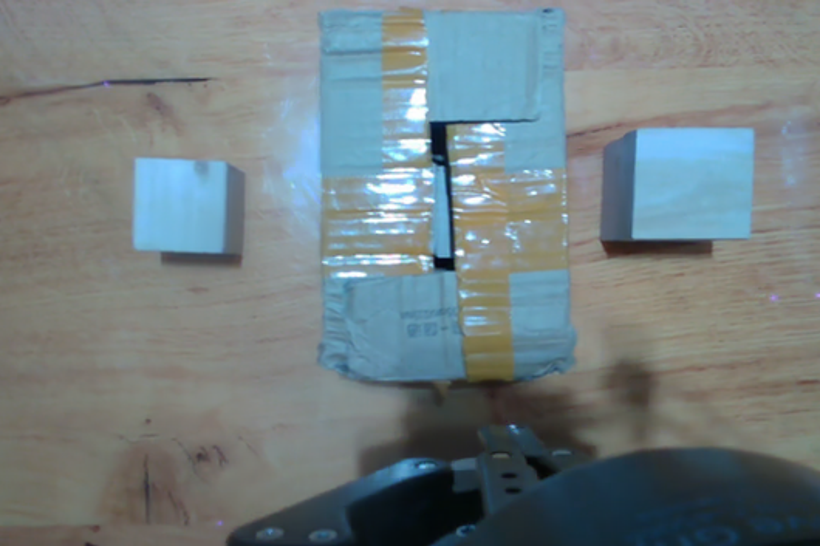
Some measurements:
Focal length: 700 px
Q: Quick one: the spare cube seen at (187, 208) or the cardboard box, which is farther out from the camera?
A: The spare cube.
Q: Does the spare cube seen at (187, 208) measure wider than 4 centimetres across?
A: Yes.
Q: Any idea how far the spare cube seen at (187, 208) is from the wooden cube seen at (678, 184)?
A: 26.0 centimetres.
